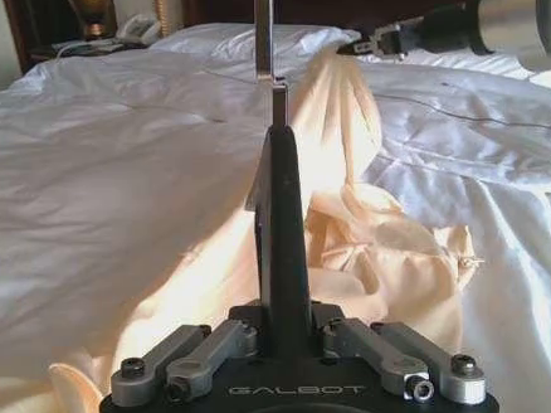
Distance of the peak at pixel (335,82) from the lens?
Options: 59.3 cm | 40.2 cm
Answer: 59.3 cm
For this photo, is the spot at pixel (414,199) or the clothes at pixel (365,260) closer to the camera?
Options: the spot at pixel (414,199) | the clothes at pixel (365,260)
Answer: the clothes at pixel (365,260)
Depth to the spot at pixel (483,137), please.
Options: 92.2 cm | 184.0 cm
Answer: 92.2 cm
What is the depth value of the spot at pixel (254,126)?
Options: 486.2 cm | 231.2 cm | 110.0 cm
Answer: 110.0 cm
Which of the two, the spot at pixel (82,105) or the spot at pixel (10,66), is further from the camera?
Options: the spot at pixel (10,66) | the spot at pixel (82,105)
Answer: the spot at pixel (10,66)
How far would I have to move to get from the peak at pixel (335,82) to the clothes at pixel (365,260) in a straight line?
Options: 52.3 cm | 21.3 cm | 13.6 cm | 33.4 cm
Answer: 21.3 cm
